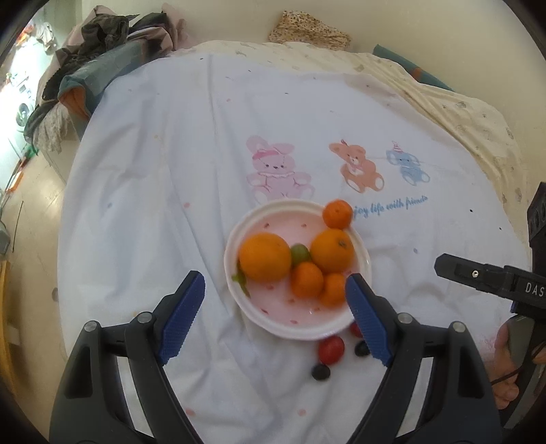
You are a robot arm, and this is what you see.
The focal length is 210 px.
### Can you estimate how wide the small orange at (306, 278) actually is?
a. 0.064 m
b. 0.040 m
b. 0.040 m

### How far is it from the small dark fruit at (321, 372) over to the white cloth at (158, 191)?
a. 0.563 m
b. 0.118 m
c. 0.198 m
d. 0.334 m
d. 0.334 m

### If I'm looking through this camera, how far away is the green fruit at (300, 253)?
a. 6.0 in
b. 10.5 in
b. 10.5 in

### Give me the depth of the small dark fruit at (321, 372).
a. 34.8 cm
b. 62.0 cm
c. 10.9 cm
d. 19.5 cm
d. 19.5 cm

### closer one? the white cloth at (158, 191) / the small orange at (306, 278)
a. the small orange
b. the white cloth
a. the small orange

